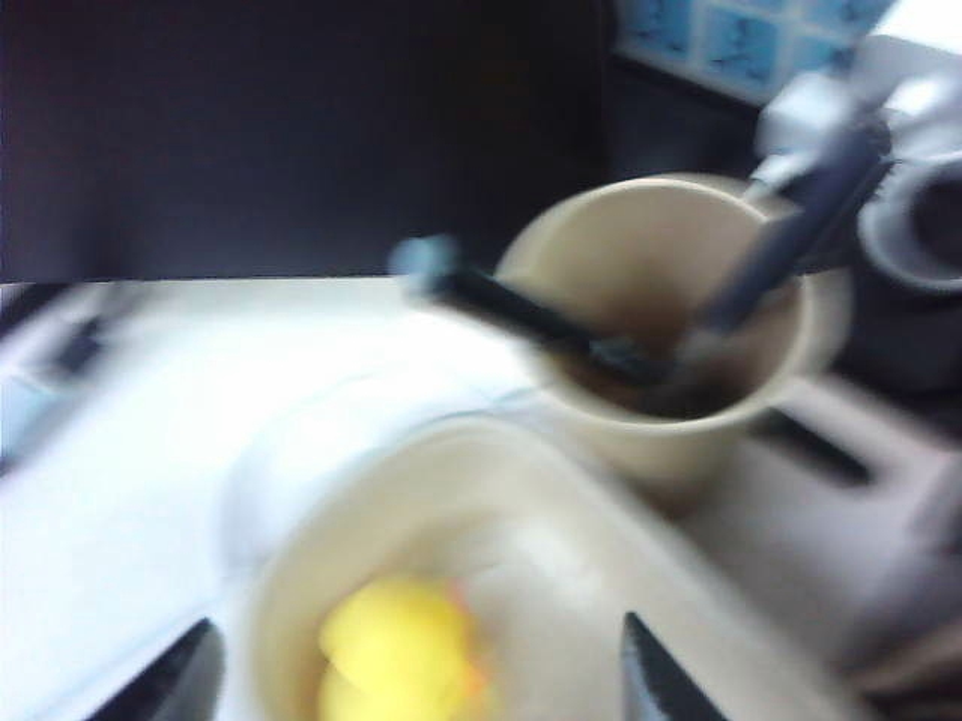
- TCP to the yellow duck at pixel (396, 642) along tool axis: 5 cm
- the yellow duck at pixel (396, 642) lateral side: left
